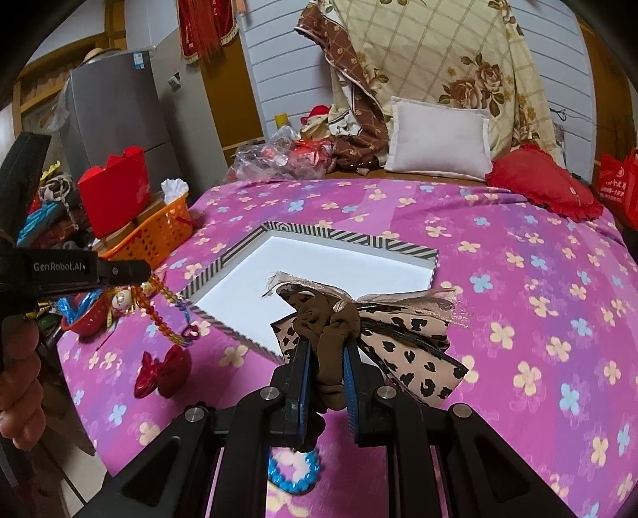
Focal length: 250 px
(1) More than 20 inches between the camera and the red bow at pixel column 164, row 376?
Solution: Nope.
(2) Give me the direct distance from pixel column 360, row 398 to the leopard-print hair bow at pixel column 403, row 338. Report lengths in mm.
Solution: I get 52 millimeters.
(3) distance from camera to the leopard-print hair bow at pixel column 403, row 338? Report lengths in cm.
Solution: Maybe 11.9 centimeters.
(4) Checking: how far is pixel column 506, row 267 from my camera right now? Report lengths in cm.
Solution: Its depth is about 30.9 centimeters.
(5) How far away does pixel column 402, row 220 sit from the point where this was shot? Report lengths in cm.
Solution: The camera is 44.7 centimeters from pixel column 402, row 220.
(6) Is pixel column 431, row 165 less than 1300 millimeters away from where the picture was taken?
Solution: Yep.
